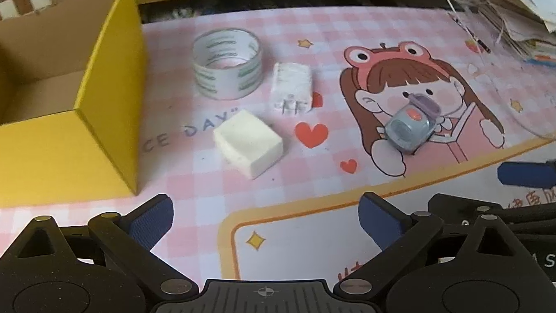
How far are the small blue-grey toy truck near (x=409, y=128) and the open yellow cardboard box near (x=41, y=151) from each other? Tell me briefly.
Roughly 0.314 m in a straight line.

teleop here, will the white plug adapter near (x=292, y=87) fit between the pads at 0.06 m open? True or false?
true

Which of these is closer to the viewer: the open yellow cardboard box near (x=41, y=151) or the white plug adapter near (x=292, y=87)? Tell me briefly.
Should be the open yellow cardboard box.

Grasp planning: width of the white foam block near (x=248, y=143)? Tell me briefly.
Somewhere near 0.058 m.

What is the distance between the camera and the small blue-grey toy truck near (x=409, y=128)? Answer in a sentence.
The depth is 0.265 m.

